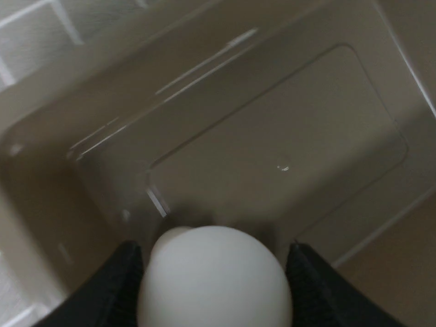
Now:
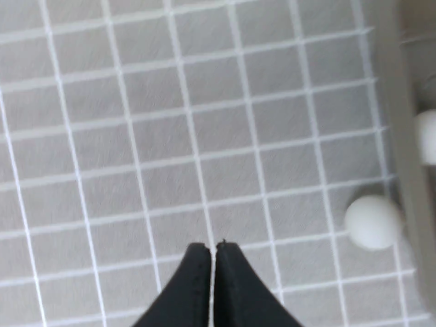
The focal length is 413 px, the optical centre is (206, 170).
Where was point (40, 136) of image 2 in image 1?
out of view
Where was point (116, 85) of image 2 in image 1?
out of view
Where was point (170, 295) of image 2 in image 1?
on the gripper
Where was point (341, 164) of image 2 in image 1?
hidden
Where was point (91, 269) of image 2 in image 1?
out of view
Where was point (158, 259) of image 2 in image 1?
out of view
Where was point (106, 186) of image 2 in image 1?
out of view
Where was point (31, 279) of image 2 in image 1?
out of view
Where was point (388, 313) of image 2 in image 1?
out of view
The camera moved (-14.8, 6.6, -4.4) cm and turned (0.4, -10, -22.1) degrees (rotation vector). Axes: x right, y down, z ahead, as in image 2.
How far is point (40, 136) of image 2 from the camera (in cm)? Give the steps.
Same point in image 1: out of view, so can't triangulate
Estimated depth ≈ 32.2 cm
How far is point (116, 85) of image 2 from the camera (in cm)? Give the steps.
Same point in image 1: out of view, so can't triangulate
Estimated depth ≈ 32.0 cm
